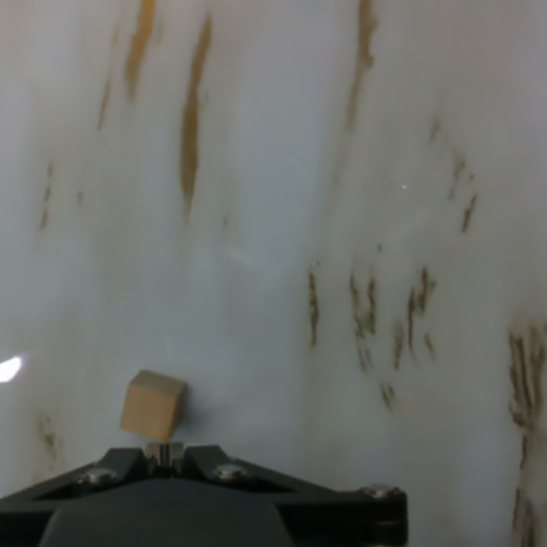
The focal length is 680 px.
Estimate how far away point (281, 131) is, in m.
0.26
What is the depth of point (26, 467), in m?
0.29
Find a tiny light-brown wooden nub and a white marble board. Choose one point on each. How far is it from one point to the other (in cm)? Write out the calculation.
Tiny light-brown wooden nub: pixel (152, 406), depth: about 26.0 cm
White marble board: pixel (415, 181), depth: about 24.7 cm
Offset in the image plane: about 12.6 cm
Depth offset = 26.0 - 24.7 = 1.3 cm
Distance = sqrt(offset in the image plane^2 + depth offset^2) = sqrt(12.6^2 + 1.3^2) = 12.7 cm
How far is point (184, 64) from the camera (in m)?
0.26
